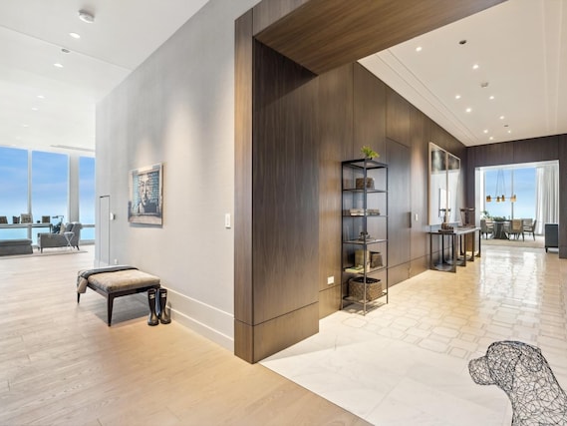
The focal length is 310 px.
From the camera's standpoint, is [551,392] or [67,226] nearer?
[551,392]

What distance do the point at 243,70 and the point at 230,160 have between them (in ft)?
2.63

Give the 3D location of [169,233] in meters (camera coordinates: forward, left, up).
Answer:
(3.88, 1.41, -0.26)

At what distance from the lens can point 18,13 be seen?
3.61m

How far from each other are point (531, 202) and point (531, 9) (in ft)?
50.0

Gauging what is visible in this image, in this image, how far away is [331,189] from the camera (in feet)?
12.7

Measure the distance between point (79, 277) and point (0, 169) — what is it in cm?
1065

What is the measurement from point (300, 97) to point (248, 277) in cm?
182

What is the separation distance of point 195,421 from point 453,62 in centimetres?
521

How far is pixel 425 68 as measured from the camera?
4.54 m

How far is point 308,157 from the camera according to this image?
3.11 meters

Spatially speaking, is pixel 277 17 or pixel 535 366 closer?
pixel 535 366

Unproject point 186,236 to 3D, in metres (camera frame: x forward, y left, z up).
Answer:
(3.55, 1.10, -0.27)

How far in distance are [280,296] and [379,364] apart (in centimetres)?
101

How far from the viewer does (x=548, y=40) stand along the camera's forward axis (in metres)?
3.73

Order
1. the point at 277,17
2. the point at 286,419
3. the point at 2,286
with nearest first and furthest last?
the point at 286,419
the point at 277,17
the point at 2,286

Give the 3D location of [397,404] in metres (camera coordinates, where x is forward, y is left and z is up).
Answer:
(2.00, -0.76, -1.27)

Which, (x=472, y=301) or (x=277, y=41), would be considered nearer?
(x=277, y=41)

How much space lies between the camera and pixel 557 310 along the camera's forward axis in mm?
3840

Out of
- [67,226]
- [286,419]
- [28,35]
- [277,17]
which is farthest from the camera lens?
[67,226]

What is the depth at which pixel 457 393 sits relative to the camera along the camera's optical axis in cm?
210

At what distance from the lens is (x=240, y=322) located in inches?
107

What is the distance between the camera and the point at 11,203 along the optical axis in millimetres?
11530
